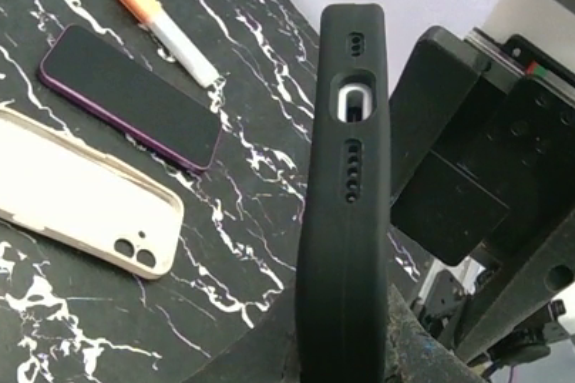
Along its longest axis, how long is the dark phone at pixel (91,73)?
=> I make the dark phone at pixel (91,73) about 145 millimeters.
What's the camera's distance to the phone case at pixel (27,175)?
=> 403 millimeters or so.
